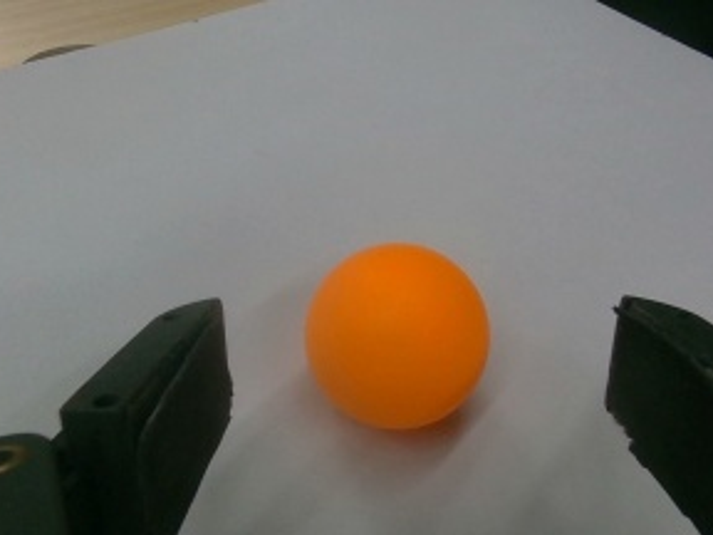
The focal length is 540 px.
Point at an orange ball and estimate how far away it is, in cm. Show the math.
Pixel: (397, 328)
Endpoints: (397, 243), (397, 427)
Apparent span = 427 − 243 = 184 px
Actual span ≈ 3.8 cm
Distance from the camera = focal length × actual span / apparent span = 540 × 3.8 / 184 = 11.2 cm
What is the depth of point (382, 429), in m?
0.125
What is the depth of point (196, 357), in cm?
8.0
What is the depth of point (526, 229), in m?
0.174
